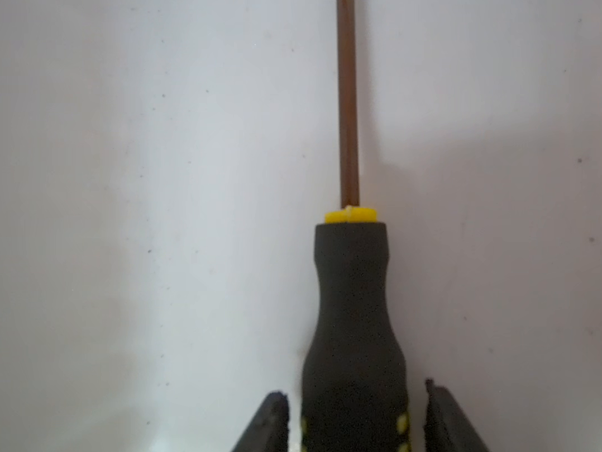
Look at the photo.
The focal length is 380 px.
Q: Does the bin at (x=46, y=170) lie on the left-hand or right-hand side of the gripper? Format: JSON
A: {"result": "left"}
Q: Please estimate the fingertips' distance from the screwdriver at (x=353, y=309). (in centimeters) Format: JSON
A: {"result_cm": 2.9}
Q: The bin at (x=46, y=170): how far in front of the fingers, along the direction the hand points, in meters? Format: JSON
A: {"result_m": 0.027}
